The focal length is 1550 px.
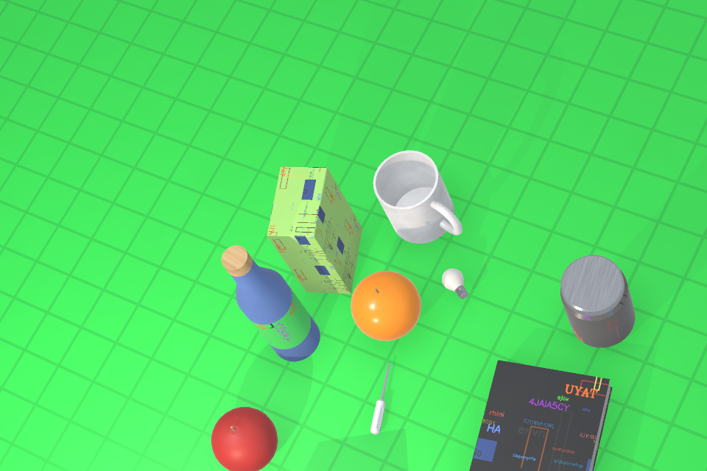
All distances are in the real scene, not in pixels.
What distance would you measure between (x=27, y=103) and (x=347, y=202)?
1.806 ft

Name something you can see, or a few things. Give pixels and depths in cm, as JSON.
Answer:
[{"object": "bulb", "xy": [454, 282], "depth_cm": 183.4}, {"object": "jar", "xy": [597, 301], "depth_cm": 168.6}]

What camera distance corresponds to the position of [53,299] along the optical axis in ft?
6.56

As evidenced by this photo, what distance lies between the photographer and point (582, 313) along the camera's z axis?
1.70 meters

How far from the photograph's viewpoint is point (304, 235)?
175.4cm

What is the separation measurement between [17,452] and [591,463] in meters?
0.71

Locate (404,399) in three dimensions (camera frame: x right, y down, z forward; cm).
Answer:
(6.0, 19.1, 180.9)

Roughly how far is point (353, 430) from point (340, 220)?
24.7 cm

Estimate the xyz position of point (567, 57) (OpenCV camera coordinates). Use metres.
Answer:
(0.270, -0.224, 1.956)

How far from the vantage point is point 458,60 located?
6.553ft

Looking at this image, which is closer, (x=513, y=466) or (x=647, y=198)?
(x=513, y=466)

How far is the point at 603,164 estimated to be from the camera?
1.88 m

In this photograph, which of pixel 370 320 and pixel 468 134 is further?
pixel 468 134

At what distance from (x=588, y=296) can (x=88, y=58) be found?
842mm

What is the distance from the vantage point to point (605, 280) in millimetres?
1695

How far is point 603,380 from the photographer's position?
172.7 cm

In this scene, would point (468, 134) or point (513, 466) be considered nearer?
point (513, 466)

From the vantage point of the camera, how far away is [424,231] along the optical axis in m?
1.87
